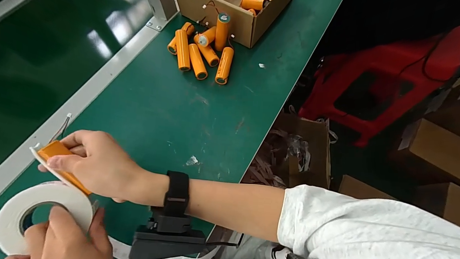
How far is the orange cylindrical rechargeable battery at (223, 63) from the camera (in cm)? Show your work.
Opposite edges: (229, 46), (219, 84)
True size ≈ 7.3 cm
Size in pixels = sqrt((229 - 219)^2 + (84 - 46)^2) = 39 px
Focal length ≈ 190 px
Depth = focal length * true size / size in pixels = 190 * 7.3 / 39 = 35.6 cm
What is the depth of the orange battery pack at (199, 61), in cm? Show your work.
Opposite edges: (191, 43), (203, 79)
True size ≈ 7.3 cm
Size in pixels = sqrt((203 - 191)^2 + (79 - 43)^2) = 38 px
Depth = focal length * true size / size in pixels = 190 * 7.3 / 38 = 36.5 cm
